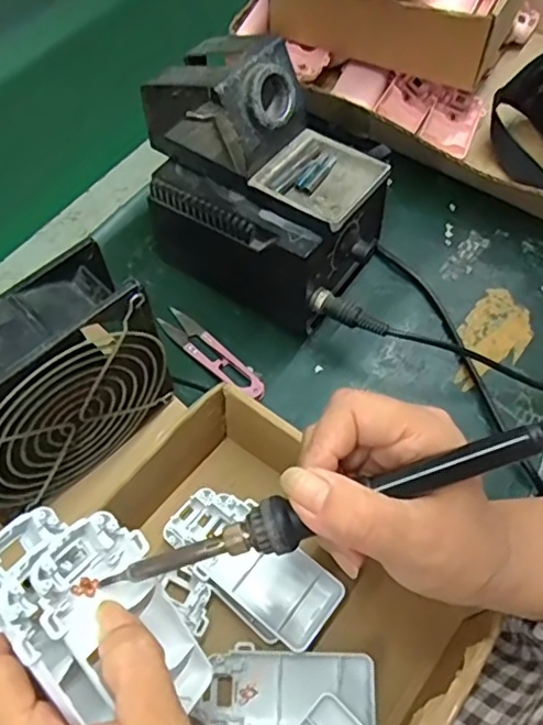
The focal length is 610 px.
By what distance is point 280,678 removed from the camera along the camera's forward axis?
0.346 metres

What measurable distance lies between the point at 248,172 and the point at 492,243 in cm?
24.0

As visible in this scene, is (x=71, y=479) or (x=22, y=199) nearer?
(x=71, y=479)

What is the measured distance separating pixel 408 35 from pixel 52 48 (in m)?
0.467

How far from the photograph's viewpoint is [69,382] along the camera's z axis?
0.933 feet

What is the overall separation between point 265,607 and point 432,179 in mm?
403

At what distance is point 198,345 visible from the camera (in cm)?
45.9

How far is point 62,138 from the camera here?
2.726 feet

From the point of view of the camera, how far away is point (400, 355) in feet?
1.520

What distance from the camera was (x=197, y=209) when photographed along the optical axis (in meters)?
0.427

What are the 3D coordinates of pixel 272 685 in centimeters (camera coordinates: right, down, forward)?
(0.0, 18.3, 34.5)

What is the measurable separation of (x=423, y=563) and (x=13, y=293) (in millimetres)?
210

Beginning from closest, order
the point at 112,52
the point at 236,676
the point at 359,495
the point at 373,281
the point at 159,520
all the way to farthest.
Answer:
the point at 359,495 < the point at 236,676 < the point at 159,520 < the point at 373,281 < the point at 112,52

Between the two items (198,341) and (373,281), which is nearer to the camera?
(198,341)

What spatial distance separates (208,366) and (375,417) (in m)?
0.221

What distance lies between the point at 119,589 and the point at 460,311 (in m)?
0.342

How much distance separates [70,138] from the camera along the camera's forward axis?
32.85 inches

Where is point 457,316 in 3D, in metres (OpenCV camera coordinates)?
(0.147, -0.036, 0.486)

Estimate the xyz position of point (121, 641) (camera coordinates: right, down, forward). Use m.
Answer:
(-0.056, 0.105, 0.229)

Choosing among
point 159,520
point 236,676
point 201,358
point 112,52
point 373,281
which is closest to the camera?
point 236,676

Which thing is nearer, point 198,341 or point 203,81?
point 203,81

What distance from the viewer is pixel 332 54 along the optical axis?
23.57 inches

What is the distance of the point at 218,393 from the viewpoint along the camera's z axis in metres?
0.367
